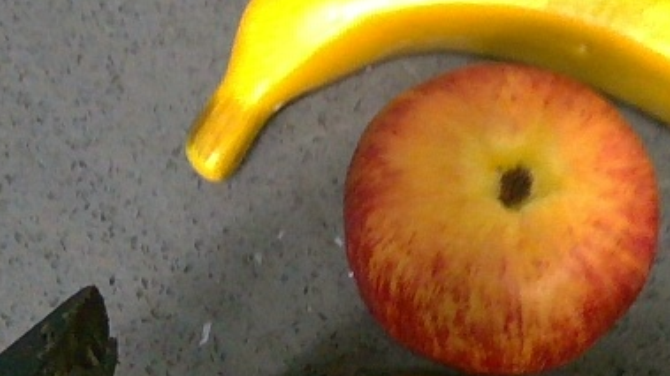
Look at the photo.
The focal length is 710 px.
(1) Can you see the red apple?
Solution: Yep
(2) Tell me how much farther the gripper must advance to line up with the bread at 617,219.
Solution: I can't see the bread here.
